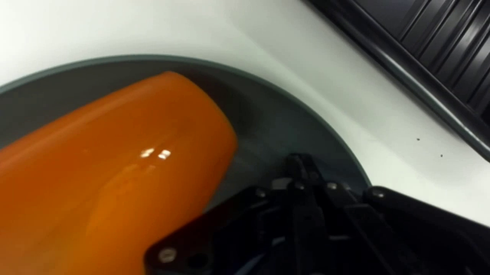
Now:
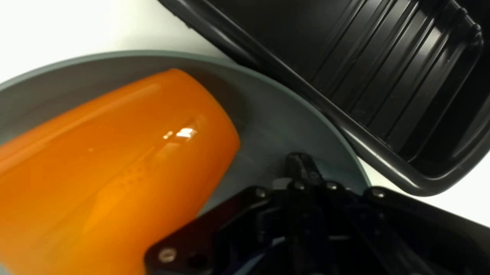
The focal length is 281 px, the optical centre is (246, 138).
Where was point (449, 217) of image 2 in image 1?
on the gripper
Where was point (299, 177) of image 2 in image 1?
on the gripper
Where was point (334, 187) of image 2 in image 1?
on the gripper
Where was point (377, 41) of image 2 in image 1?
[455, 15]
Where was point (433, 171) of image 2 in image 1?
out of view
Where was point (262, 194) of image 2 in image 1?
on the gripper
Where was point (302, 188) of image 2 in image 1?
on the gripper
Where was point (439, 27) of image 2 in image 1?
out of view
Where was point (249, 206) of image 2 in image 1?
on the gripper
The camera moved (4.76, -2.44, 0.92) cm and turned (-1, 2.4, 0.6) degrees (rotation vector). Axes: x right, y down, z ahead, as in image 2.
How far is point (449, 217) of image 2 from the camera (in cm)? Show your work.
Same point in image 1: it moves with the camera, so can't triangulate
Depth by eye ≈ 10.3 cm
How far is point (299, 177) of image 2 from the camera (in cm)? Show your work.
Same point in image 1: it moves with the camera, so can't triangulate
Depth by eye ≈ 13.9 cm
